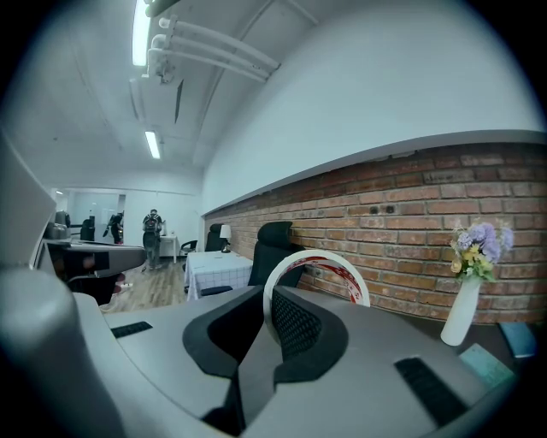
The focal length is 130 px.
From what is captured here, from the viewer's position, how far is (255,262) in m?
1.01

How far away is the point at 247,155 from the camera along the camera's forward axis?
122.0 centimetres

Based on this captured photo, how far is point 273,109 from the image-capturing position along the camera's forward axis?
886 mm

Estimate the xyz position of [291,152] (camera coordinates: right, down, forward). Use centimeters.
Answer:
(12.4, -42.6, 72.5)

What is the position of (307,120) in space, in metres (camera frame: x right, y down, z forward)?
(0.209, -0.598, 0.624)

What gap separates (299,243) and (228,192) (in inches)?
47.03

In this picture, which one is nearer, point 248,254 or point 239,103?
point 248,254

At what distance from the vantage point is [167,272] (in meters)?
2.41

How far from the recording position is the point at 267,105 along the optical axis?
959 mm

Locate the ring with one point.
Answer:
(316, 254)

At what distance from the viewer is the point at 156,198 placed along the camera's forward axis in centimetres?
307.1

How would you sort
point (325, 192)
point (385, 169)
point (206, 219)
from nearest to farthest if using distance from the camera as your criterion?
1. point (385, 169)
2. point (325, 192)
3. point (206, 219)

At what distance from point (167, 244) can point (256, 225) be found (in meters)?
3.61

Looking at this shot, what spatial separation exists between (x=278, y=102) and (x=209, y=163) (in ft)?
9.22

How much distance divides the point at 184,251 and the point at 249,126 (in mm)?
3855

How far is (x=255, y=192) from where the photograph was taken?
44.71 inches

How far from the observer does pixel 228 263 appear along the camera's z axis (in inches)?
47.86

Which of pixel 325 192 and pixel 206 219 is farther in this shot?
pixel 206 219
